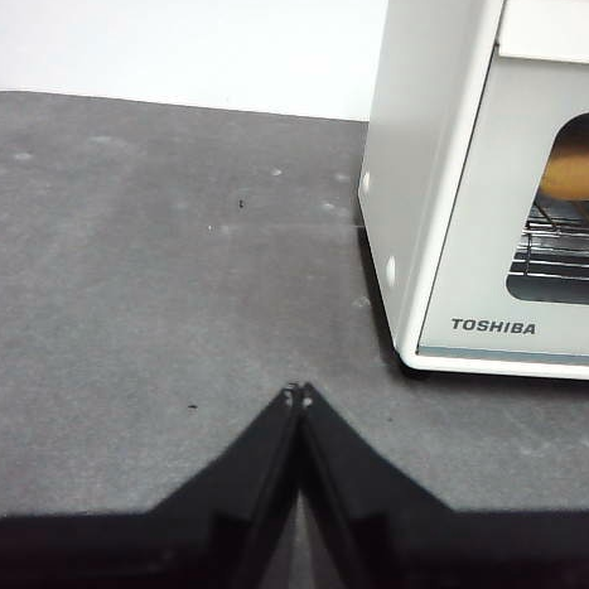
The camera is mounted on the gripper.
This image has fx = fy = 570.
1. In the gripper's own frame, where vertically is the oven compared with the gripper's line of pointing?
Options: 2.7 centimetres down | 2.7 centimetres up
2.7 centimetres up
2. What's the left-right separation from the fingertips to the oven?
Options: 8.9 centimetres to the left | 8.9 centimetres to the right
8.9 centimetres to the right
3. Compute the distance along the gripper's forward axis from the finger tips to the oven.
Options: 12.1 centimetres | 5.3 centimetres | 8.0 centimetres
12.1 centimetres
